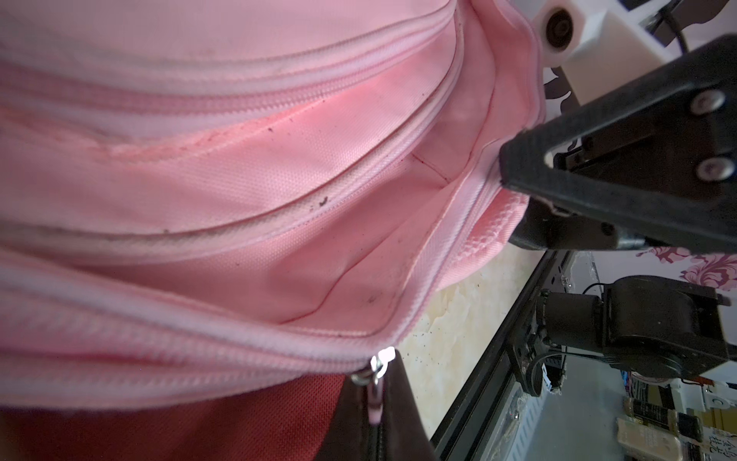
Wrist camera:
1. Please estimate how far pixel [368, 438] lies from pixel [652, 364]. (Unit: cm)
~33 cm.
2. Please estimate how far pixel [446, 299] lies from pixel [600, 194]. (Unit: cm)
~18 cm.
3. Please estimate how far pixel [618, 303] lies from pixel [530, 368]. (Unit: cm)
~11 cm.
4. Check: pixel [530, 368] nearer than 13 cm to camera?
Nope.
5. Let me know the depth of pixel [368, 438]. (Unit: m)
~0.06 m.
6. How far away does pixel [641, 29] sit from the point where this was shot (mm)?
~123 mm.
